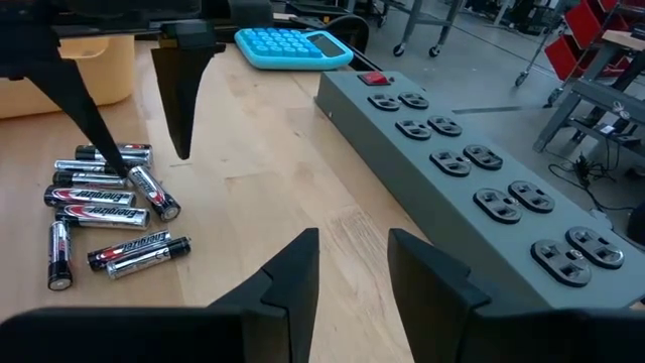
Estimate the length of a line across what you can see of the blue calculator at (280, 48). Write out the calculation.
Real span ≈ 15.7 cm
Edges: (239, 48), (350, 50)
Span in the image = √((350 - 239)² + (50 - 48)²) = 111 px
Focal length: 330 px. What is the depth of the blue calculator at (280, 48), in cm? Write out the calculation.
Depth = focal length · real span / span in the image = 330 · 15.7 / 111 = 46.7 cm
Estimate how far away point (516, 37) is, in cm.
456.8
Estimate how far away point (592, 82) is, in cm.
195.5
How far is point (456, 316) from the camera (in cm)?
6.3
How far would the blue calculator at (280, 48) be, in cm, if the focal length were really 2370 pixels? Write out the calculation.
Depth = focal length · real span / span in the image = 2370 · 15.7 / 111 = 335.2 cm
